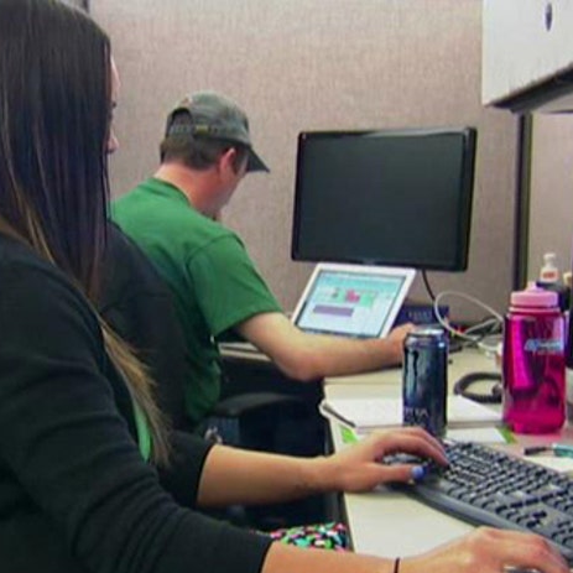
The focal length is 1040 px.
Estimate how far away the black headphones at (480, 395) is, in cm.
168.0
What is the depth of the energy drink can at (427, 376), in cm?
136.5
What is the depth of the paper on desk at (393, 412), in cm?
149.8
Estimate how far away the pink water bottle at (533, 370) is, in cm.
139.1
